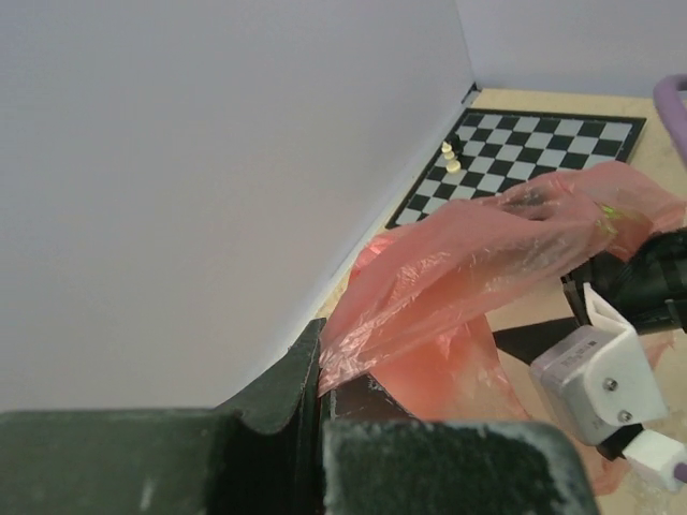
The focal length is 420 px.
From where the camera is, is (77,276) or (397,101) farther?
(397,101)

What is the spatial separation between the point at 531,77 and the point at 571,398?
82.0 cm

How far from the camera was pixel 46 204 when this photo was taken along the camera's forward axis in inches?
17.91

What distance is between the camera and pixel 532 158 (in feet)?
2.299

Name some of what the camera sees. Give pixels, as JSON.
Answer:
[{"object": "film", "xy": [472, 252]}]

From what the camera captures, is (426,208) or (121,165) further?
(426,208)

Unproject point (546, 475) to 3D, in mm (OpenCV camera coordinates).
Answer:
(15, 16, 31)

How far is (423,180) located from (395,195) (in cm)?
6.9

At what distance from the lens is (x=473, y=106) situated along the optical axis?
2.847 ft

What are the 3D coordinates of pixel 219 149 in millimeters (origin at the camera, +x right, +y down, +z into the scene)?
(-180, -153, 572)

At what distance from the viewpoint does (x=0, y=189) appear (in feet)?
1.389

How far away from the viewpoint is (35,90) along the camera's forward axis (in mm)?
416

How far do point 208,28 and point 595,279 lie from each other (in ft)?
1.675

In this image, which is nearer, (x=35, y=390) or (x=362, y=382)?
(x=362, y=382)

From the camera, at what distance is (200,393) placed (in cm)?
68.1

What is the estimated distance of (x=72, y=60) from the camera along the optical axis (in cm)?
42.8

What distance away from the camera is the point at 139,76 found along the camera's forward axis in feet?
1.561

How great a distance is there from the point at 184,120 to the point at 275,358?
42.0cm
